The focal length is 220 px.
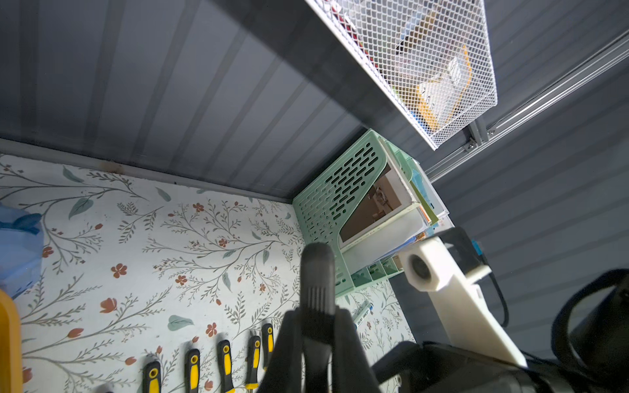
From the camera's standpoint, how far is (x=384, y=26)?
9.14 inches

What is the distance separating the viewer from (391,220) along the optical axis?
43.2 centimetres

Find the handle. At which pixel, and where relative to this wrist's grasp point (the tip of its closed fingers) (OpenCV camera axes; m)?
(268,338), offset (-0.074, 0.164, 0.260)

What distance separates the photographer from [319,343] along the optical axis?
0.259ft

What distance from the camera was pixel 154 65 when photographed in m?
0.278

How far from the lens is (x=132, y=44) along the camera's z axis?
0.255 meters

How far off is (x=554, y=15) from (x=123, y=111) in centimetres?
76.4

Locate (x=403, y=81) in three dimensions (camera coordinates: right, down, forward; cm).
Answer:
(10.4, -12.6, 25.8)

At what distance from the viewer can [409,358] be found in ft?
0.604

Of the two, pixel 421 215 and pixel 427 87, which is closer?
pixel 427 87

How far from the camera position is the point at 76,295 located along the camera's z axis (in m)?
0.245

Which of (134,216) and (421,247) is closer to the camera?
(421,247)

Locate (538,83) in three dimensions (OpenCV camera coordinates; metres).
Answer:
(0.578, -0.273, 0.567)

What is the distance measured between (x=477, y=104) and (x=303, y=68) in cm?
26.7

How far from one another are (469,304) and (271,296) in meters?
0.329

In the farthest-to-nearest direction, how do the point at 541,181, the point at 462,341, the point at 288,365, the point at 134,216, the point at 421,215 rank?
the point at 541,181 → the point at 421,215 → the point at 134,216 → the point at 462,341 → the point at 288,365

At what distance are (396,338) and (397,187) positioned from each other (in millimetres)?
431

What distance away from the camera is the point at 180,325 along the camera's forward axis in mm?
296
